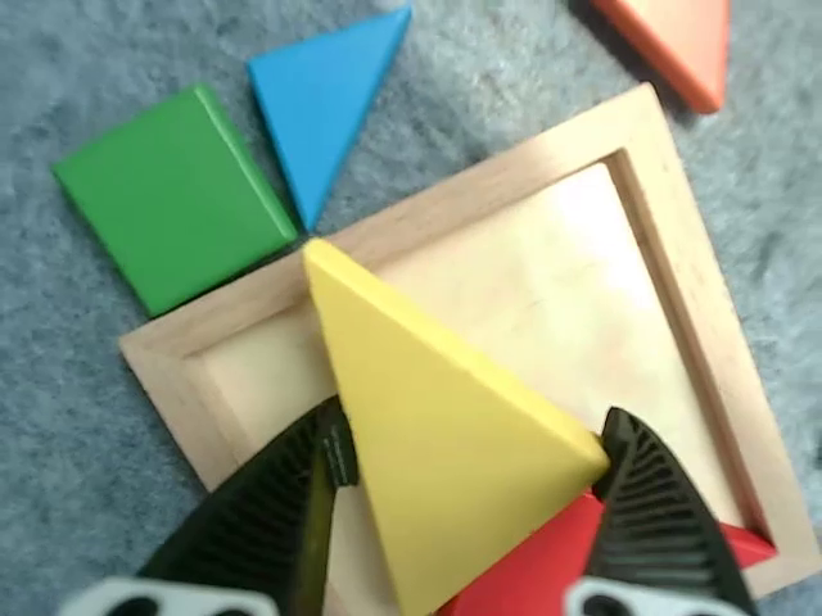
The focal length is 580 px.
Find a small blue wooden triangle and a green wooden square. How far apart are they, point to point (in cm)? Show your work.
Small blue wooden triangle: pixel (315, 84), depth ≈ 11.2 cm
Green wooden square: pixel (172, 191), depth ≈ 11.4 cm
Difference in the image plane ≈ 3.5 cm
Depth difference = 11.4 − 11.2 = 0.2 cm
Distance = √(difference in the image plane² + depth difference²) = √(3.5² + 0.2²) = 3.5 cm
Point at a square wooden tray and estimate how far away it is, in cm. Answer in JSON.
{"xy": [563, 253], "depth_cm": 12.6}
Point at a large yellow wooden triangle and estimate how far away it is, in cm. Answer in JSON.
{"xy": [469, 458], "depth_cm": 10.9}
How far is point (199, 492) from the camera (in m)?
0.14
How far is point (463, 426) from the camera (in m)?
0.11
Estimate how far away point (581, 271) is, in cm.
12.7
